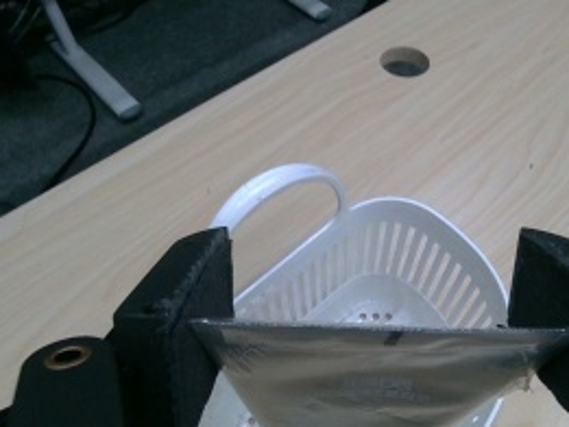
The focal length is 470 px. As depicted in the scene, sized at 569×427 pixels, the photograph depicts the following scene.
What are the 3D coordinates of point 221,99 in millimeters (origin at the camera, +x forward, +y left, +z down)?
(447, 57, -105)

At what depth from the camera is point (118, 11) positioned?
5.428ft

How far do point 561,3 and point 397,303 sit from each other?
434mm

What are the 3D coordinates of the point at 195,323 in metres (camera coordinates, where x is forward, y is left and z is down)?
(0.077, 0.014, 0.018)

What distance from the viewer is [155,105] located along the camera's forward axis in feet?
4.53

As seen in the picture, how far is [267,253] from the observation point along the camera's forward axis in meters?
0.35

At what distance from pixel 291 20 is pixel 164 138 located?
1.31 m

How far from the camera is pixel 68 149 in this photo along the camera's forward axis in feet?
4.26

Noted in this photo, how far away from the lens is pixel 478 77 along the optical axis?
448 mm

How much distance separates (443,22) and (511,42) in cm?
7.4

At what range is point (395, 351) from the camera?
0.07 meters

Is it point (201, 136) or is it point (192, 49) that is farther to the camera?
point (192, 49)

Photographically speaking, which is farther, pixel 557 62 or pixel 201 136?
pixel 557 62

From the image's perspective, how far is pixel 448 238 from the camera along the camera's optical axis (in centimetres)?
23.5

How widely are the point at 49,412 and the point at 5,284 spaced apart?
332 millimetres

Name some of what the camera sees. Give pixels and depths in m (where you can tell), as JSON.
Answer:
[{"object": "pouch", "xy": [360, 386]}, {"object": "basket", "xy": [421, 255], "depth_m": 0.262}]

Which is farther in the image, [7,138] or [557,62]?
[7,138]

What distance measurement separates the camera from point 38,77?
1.47 meters
